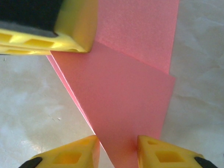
Q: how far is the hand from the sheet at pixel 121,97 at the finger tips
Roughly is fine.
A: Distance from the claw tips to the sheet at pixel 121,97 is estimated at 3 cm.
